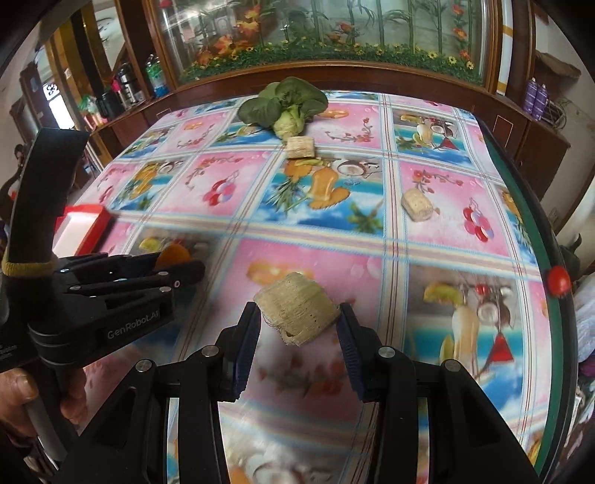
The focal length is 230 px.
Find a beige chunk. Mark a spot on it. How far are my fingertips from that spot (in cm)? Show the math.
Where the fingertips would meet: at (297, 311), depth ≈ 12.9 cm
Beige chunk: at (294, 305), depth ≈ 9.4 cm
Forward = object depth − fingertip depth = 9.4 − 12.9 = -3.5 cm
Right of the fingertips ≈ -0.2 cm
Down from the fingertips ≈ -1.3 cm
Straight-line distance = √(forward² + right² + down²) = √((-3.5)² + (-0.2)² + (-1.3)²) = 3.7 cm
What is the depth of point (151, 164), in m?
0.34
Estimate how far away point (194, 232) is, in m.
0.21
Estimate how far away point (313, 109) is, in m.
0.29
